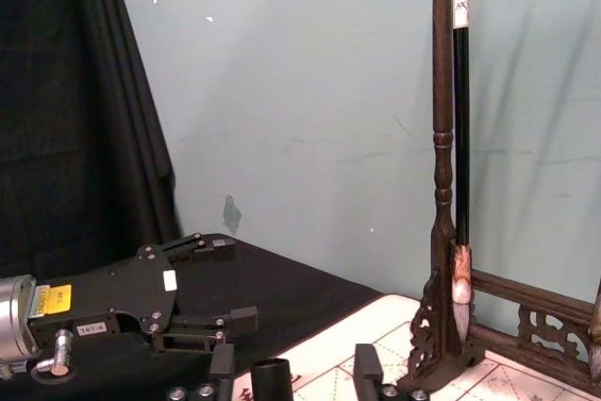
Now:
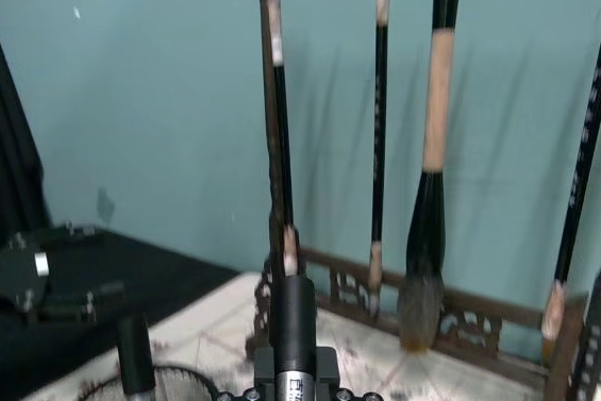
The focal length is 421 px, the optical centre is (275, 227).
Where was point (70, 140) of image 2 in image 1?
[201, 147]
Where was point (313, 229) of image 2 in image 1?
[479, 247]
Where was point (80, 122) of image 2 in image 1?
[210, 128]
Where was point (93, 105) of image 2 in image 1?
[223, 110]
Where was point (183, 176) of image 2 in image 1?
[315, 181]
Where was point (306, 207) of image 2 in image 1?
[471, 220]
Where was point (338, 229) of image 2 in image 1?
[516, 248]
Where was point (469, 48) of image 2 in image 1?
out of view
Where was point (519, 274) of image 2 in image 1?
out of view
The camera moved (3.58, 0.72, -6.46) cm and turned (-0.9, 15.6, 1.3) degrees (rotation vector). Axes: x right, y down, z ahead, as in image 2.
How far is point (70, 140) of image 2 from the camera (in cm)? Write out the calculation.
Match in image 1: (201, 147)
Lens distortion: small
With the camera's turn undone = (201, 147) rotated by (0.9, -15.6, -1.3) degrees = (71, 136)
Parallax in y = 136 − 140 = -4 px, too small to triangulate
Depth ≈ 76.8 cm
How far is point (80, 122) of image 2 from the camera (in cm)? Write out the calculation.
Match in image 1: (210, 128)
Lens distortion: small
With the camera's turn undone = (210, 128) rotated by (0.9, -15.6, -1.3) degrees = (81, 115)
Parallax in y = 115 − 122 = -7 px, too small to triangulate
Depth ≈ 72.7 cm
